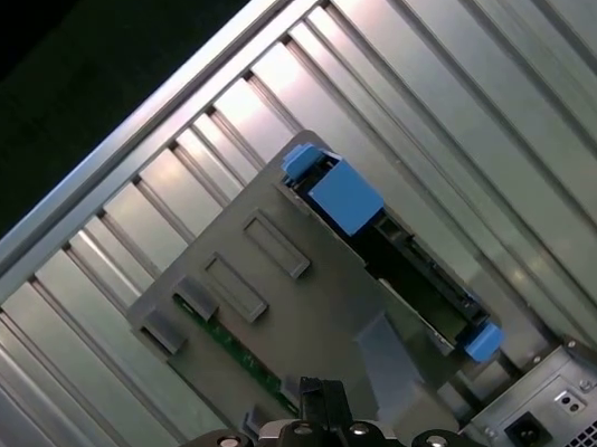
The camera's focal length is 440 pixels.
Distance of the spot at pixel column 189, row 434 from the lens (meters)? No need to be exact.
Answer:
Maybe 0.36m.
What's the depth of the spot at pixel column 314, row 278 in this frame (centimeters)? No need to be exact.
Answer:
34cm.
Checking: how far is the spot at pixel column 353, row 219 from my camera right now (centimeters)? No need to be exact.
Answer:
Around 18cm.
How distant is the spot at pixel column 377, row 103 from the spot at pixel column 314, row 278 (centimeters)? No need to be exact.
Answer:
The distance is about 14cm.
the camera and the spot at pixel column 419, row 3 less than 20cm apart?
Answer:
No
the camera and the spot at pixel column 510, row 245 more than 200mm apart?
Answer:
Yes
